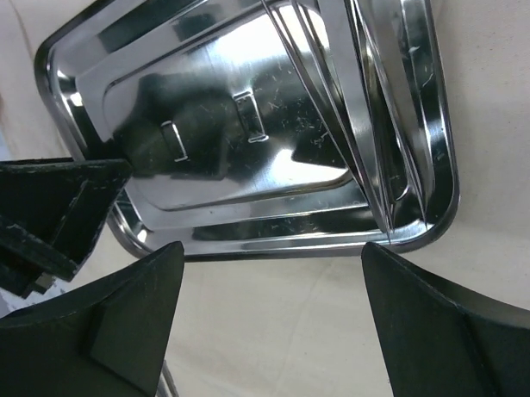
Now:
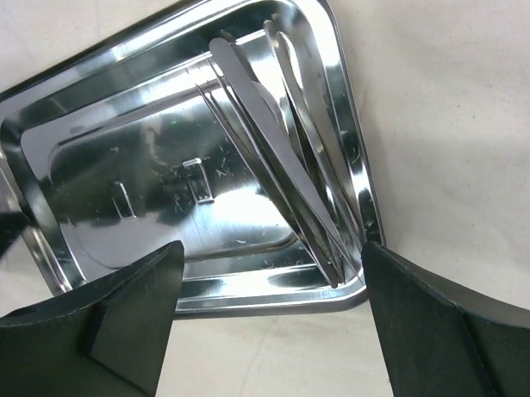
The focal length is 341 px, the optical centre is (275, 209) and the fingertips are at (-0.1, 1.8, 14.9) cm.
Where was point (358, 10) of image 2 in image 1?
out of view
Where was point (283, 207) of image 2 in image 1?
[341, 141]
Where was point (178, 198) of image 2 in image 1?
[229, 135]
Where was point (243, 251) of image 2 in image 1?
[296, 191]
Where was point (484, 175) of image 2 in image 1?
out of view
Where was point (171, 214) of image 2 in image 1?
[223, 154]
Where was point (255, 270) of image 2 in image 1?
[308, 211]
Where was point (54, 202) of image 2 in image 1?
[111, 145]
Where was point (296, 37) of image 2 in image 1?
out of view
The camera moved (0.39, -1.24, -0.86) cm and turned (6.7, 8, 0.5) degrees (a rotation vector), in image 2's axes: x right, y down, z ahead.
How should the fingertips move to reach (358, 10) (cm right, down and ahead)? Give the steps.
Same point in image 1: out of view, so can't triangulate
Depth by eye ≈ 13.7 cm
Right of the camera = (x − centre x) × depth ÷ focal length = (358 − 275) × 13.7 ÷ 341 = 3.3 cm
Down from the camera = (y − centre y) × depth ÷ focal length = (10 − 209) × 13.7 ÷ 341 = -8.0 cm
Offset = (right, down, depth) − fingertips = (3.3, -8.0, 13.7) − (-0.1, 1.8, 14.9) = (3.4, -9.8, -1.2) cm
Between the fingers? no
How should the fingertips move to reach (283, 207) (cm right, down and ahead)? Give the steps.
Same point in image 1: (341, 141)
Lens distortion: small
Without the rotation = (341, 141) rotated by (-6.7, -8, -0.5) degrees = (291, 182)
Shift in y = 182 − 207 = -25 px
Pixels from centre = 182 − 209 = -27 px
Depth = (focal length × move down − pixels from centre × move ahead) ÷ shift = (341 × (-1.24) − (-27) × (-0.86)) ÷ (-25) = (-422.84 − 23.22) ÷ (-25) = -446.06 ÷ (-25) = 17.8 cm
Right of the camera = (x − centre x) × depth ÷ focal length = (283 − 275) × 17.8 ÷ 341 = 0.4 cm
Down from the camera = (y − centre y) × depth ÷ focal length = (207 − 209) × 17.8 ÷ 341 = -0.1 cm
Offset = (right, down, depth) − fingertips = (0.4, -0.1, 17.8) − (-0.1, 1.8, 14.9) = (0.5, -1.9, 2.9) cm
Between the fingers? no
